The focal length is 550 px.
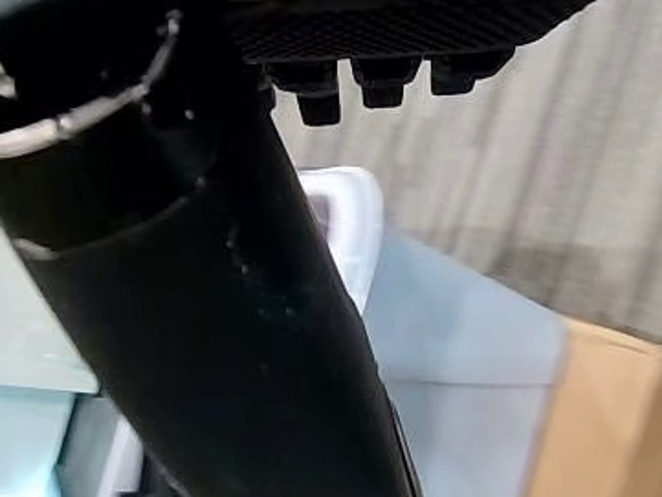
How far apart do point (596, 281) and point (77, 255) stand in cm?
77.8

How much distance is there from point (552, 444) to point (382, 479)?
48.7cm

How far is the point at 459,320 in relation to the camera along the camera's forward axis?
0.435 m

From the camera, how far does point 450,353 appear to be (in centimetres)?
43.0

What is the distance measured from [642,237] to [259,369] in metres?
0.746

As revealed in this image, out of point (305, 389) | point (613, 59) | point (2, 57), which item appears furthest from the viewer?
point (613, 59)

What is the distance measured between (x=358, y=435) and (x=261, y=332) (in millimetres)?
26

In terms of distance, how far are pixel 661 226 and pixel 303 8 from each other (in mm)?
747

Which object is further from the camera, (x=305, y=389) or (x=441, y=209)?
(x=441, y=209)

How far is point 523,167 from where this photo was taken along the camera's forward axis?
2.976 feet

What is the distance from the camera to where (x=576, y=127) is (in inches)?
33.03

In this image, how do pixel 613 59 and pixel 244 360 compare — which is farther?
pixel 613 59

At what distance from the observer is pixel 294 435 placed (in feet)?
0.257

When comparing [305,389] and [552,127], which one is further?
[552,127]

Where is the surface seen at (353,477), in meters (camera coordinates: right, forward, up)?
(0.003, 0.085, -0.035)

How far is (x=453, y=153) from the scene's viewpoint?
1.074m

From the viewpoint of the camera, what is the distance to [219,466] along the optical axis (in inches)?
3.06

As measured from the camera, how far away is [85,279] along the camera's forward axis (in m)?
0.061

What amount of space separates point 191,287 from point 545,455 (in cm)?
52.8

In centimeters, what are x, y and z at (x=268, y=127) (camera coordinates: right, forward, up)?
(-0.7, 6.6, 1.5)

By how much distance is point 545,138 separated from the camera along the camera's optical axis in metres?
0.886

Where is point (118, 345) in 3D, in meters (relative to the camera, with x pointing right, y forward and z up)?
(-0.026, 0.066, -0.012)

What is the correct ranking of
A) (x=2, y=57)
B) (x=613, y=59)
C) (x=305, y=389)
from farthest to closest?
(x=613, y=59) → (x=305, y=389) → (x=2, y=57)
